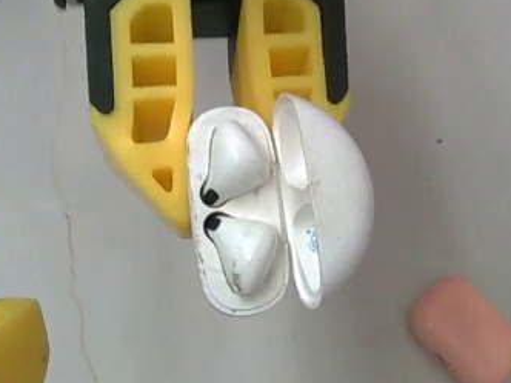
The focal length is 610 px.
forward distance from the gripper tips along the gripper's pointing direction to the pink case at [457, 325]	6.7 in
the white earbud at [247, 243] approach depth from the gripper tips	1.4 in
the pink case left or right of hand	right
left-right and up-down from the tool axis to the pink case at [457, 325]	right 3.8 in, then down 6.9 in
